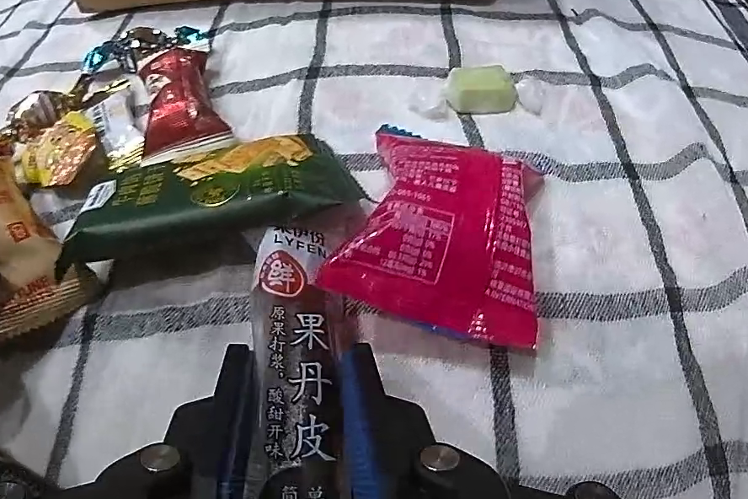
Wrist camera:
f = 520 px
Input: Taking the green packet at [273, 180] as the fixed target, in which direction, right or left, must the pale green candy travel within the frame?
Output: Left.
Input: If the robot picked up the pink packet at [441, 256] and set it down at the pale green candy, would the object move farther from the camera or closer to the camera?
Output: Farther.
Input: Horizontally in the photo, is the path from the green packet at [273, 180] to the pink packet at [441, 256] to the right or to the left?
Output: Right.
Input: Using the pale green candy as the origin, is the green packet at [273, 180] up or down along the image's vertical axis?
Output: Down.
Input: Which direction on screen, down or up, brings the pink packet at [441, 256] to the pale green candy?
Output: Up.
